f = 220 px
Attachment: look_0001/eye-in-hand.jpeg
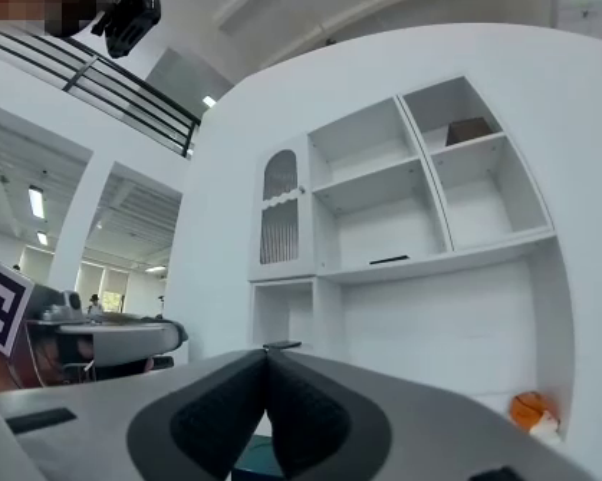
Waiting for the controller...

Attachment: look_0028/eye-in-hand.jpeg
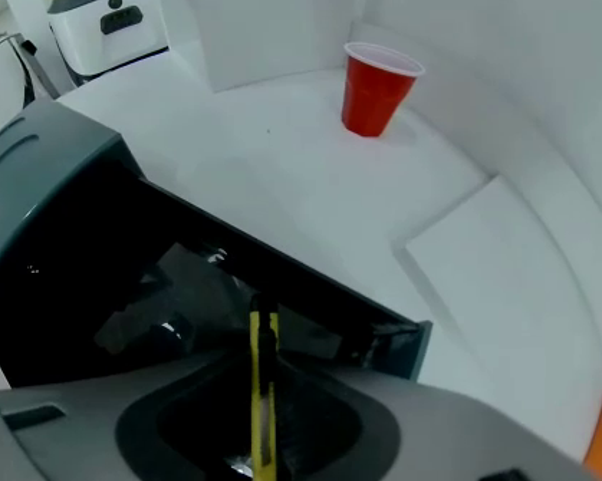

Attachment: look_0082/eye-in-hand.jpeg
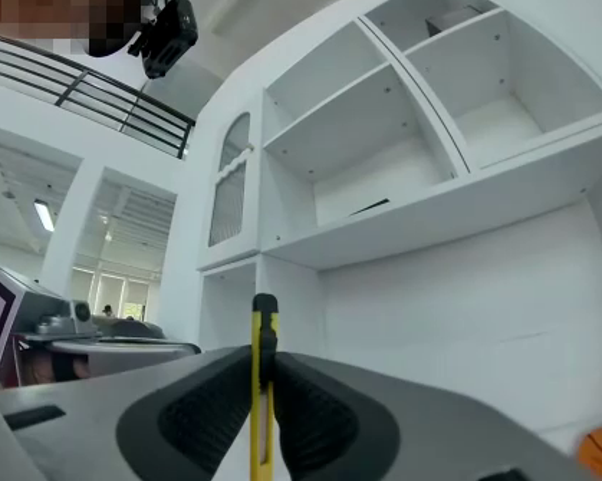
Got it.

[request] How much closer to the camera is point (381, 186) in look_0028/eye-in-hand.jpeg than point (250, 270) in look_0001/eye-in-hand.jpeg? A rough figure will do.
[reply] 25 inches
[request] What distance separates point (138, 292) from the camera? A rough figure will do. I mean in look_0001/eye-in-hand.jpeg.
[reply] 191 inches
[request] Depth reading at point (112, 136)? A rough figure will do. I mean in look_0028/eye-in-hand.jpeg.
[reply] 3 inches
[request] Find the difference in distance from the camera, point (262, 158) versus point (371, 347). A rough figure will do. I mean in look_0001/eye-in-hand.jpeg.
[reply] 10 inches
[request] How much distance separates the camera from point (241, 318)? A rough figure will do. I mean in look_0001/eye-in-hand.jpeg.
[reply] 43 inches
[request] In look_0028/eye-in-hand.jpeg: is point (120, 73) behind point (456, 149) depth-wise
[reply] yes
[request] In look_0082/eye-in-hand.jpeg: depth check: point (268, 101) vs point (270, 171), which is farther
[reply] point (268, 101)
